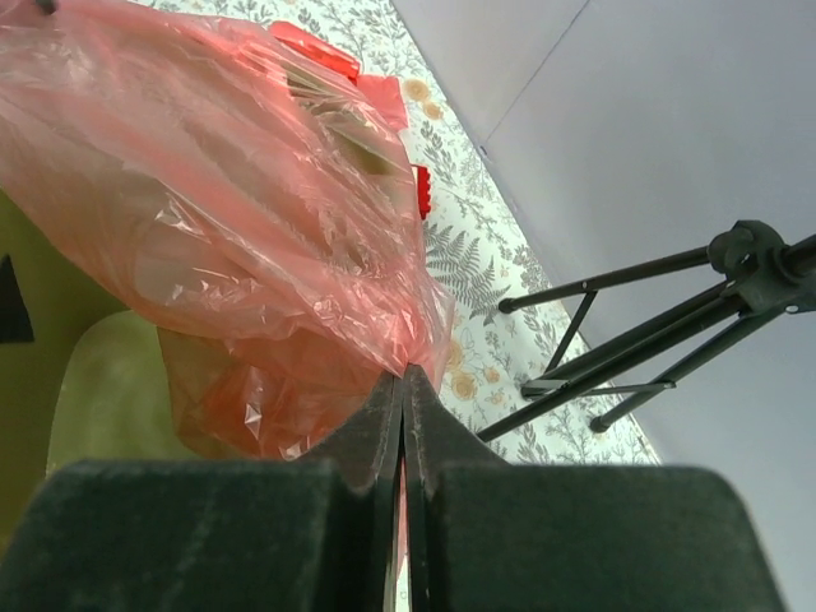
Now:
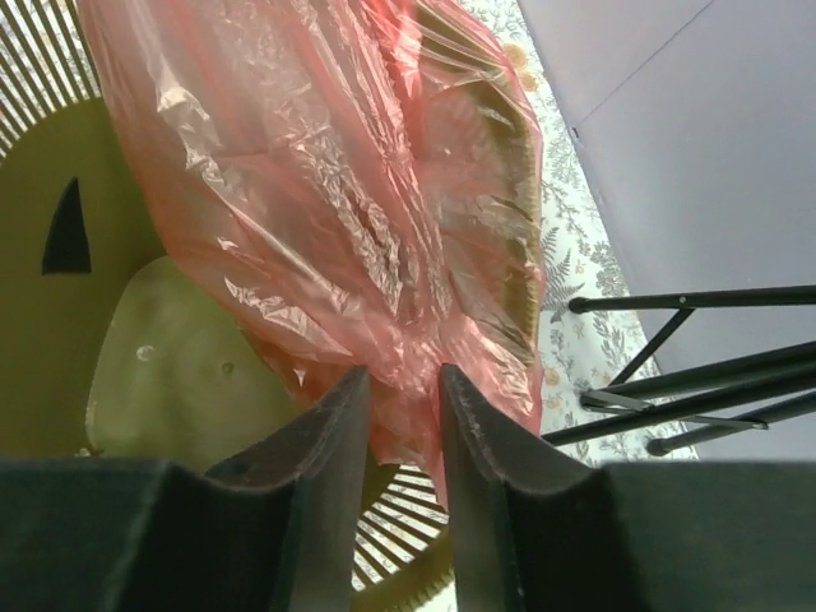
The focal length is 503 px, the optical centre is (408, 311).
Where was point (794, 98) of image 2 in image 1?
[649, 99]
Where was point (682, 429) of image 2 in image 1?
[616, 402]
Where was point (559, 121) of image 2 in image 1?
[466, 143]
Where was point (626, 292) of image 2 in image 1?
[549, 287]
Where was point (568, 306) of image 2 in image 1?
[498, 308]
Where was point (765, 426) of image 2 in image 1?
[673, 385]
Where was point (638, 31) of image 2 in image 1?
[517, 56]
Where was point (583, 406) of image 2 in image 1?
[524, 397]
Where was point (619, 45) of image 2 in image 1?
[504, 69]
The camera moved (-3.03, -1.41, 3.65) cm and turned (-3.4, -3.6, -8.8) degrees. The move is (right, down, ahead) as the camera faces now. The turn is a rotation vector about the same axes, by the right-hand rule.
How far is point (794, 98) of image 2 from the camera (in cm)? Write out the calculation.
Match in image 1: (649, 99)
Lens distortion: small
Without the rotation = (649, 99) rotated by (3.4, 3.6, 8.8) degrees = (730, 100)
Shift in x = 730 - 794 = -64 px
Pixels from centre = 730 - 408 = 322 px
Depth = (focal length * move right - pixels from centre * move ahead) / shift = (503 * (-3.03) - 322 * 3.65) / (-64) = (-1524.09 - 1175.3) / (-64) = -2699.39 / (-64) = 42.2 cm
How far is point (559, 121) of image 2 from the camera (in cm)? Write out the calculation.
Match in image 1: (466, 143)
Lens distortion: small
Without the rotation = (466, 143) rotated by (3.4, 3.6, 8.8) degrees = (528, 121)
Shift in x = 528 - 559 = -31 px
Pixels from centre = 528 - 408 = 120 px
Depth = (focal length * move right - pixels from centre * move ahead) / shift = (503 * (-3.03) - 120 * 3.65) / (-31) = (-1524.09 - 438) / (-31) = -1962.09 / (-31) = 63.3 cm
